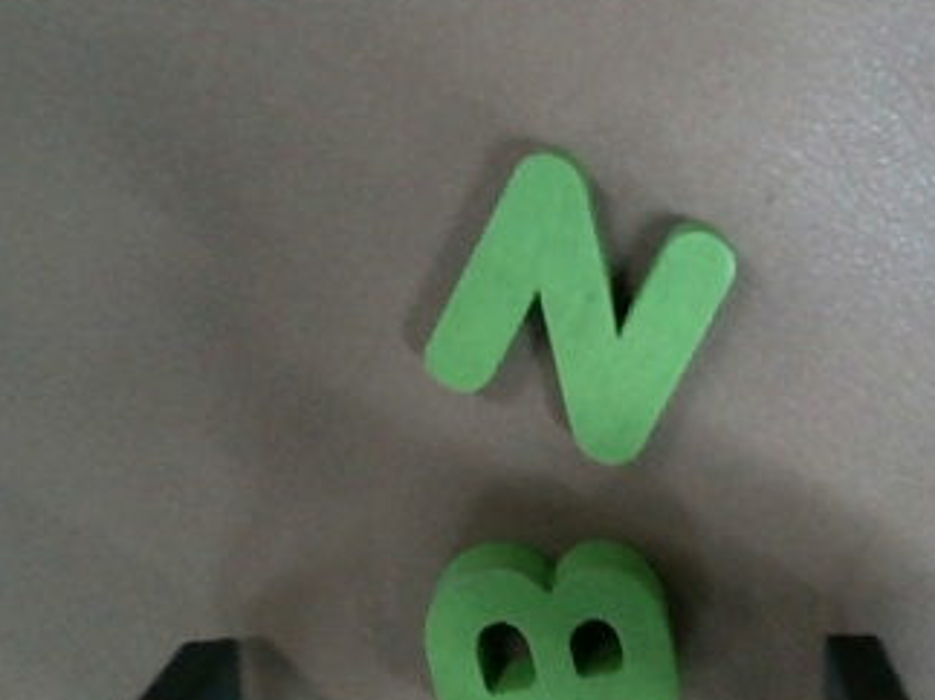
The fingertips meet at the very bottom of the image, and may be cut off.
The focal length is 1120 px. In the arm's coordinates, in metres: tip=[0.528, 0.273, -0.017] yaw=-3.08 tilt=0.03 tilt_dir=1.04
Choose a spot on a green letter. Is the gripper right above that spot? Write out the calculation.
Green letter: at (536, 250)
Where the gripper would land: (531, 669)
Offset right in the image ~ 0.003 m
Offset up in the image ~ 0.065 m
Image right, in the arm's axes = (cos(yaw), sin(yaw)) = (cos(-3.08), sin(-3.08)) = (-0.998, -0.062)
Image up, in the arm's axes = (-sin(yaw), cos(yaw)) = (0.062, -0.998)
Move = offset right * image right + offset up * image up = 0.003 * (-0.998, -0.062) + 0.065 * (0.062, -0.998) = (0.001, -0.065) m
Goal = tip + move = (0.528, 0.273) + (0.001, -0.065) = (0.529, 0.208) m
Length of the move = sqrt(0.001**2 + (-0.065)**2) = 0.065 m
Lined up (within 0.02 m)? 0.065 >= 0.02, so no
